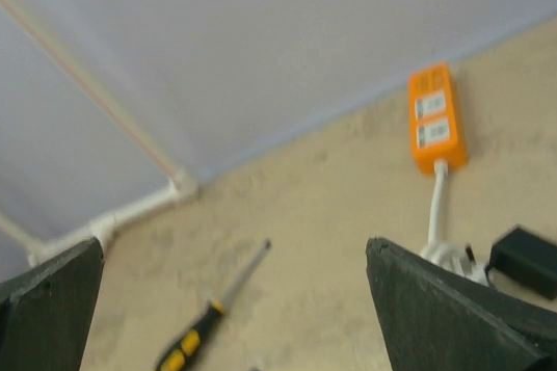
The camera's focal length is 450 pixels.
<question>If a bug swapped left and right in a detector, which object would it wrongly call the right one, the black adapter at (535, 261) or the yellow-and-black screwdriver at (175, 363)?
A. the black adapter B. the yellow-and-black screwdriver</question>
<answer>B</answer>
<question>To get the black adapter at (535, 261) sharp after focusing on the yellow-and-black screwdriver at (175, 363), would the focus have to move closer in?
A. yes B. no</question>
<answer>A</answer>
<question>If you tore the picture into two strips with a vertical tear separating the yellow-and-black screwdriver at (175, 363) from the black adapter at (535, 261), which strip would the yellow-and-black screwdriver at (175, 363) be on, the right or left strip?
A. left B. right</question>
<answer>A</answer>
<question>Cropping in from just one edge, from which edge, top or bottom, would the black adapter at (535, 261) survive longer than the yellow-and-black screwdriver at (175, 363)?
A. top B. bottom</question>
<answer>B</answer>
